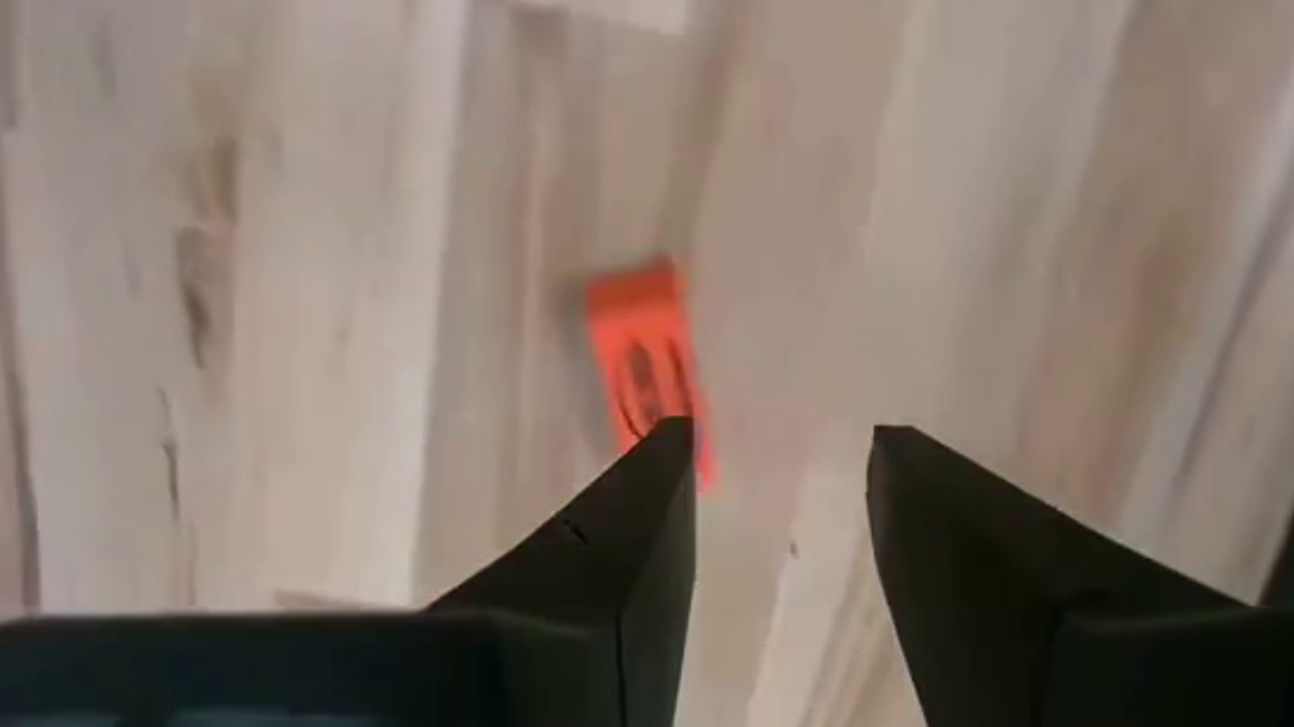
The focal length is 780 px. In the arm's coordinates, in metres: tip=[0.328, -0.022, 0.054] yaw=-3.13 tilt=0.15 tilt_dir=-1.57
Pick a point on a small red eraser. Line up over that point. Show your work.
Small red eraser: at (651, 369)
Going straight down, the gripper lands at: (763, 340)
Error right in the picture ≈ -0.025 m
Error up in the picture ≈ -0.006 m
Picture right, in the arm's axes = (cos(yaw), sin(yaw)) = (cos(-3.13), sin(-3.13)) = (-1.000, -0.012)
Picture up, in the arm's axes = (-sin(yaw), cos(yaw)) = (0.012, -1.000)
Move = error right × picture right + error up × picture up = -0.025 × (-1.000, -0.012) + (-0.006) × (0.012, -1.000) = (0.025, 0.006) m
Goal = tip + move = (0.328, -0.022) + (0.025, 0.006) = (0.353, -0.016) m
Distance to move = √(0.025² + 0.006²) = 0.026 m
Already lined up (within 0.02 m)? 0.026 ≥ 0.02, so no
